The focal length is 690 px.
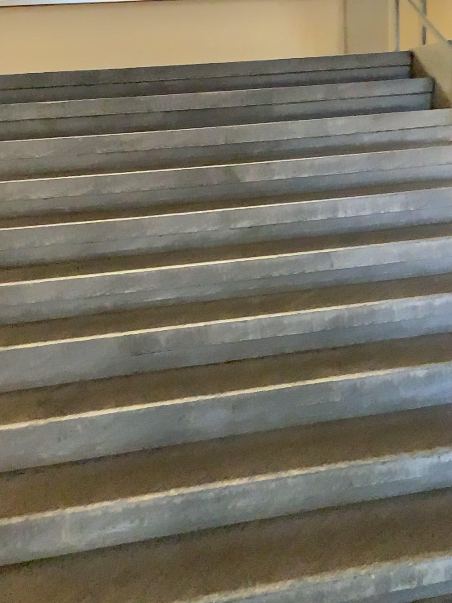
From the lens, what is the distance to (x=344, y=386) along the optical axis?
2382 mm

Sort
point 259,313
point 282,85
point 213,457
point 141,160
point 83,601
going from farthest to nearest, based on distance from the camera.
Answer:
1. point 282,85
2. point 141,160
3. point 259,313
4. point 213,457
5. point 83,601

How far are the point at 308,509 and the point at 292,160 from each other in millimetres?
1842

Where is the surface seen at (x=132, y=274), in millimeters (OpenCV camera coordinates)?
(-373, -106, 2780)

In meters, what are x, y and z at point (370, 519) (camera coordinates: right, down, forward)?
(0.44, 0.66, 2.08)

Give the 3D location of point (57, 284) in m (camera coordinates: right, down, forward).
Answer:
(-0.66, -0.07, 2.73)

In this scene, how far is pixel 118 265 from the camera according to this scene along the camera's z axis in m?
2.83

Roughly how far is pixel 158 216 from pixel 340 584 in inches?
69.3

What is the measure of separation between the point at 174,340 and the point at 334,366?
58 cm

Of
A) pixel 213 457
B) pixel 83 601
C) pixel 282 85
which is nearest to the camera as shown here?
pixel 83 601

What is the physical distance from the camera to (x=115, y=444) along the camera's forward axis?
2250mm

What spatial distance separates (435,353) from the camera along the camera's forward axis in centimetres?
251

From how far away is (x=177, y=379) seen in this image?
2.43 metres

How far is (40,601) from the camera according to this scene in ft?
6.08

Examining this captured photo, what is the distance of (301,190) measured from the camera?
3.27 meters

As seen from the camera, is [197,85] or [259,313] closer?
[259,313]

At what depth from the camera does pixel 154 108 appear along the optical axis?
12.1 feet

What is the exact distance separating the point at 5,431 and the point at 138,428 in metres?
0.41

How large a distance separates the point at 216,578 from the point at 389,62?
324cm

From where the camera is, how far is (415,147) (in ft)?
11.3

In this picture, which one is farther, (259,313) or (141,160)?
(141,160)

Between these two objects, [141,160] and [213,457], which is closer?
[213,457]

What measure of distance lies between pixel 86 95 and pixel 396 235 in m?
1.85
